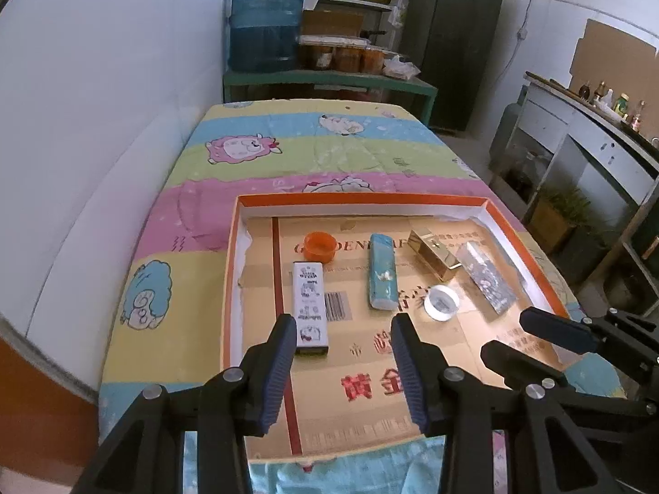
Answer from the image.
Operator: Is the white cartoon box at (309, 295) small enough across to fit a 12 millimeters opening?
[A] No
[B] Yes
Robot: A
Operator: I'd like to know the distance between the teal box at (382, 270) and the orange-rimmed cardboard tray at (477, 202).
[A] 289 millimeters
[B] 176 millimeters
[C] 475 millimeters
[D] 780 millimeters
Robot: B
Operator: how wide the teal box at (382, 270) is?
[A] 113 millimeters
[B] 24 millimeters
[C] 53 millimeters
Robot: B
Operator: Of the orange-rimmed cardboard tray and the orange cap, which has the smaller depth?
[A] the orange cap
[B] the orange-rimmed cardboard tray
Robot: A
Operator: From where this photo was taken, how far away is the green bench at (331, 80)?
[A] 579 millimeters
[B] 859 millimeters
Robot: B
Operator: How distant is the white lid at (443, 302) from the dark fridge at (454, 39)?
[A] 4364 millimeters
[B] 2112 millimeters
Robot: B
